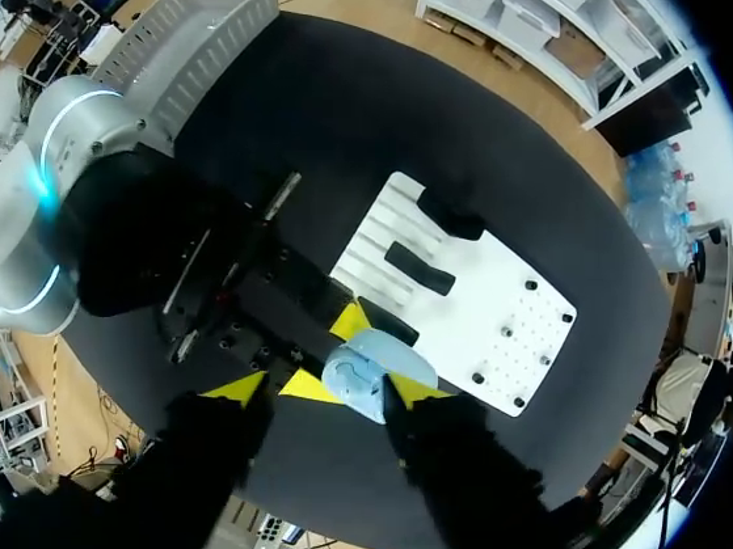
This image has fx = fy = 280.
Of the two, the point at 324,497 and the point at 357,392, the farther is the point at 324,497.
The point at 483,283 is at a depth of 28 cm.
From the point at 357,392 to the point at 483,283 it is 21 cm.
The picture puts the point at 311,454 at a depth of 28 cm.
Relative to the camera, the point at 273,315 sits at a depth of 28 cm.
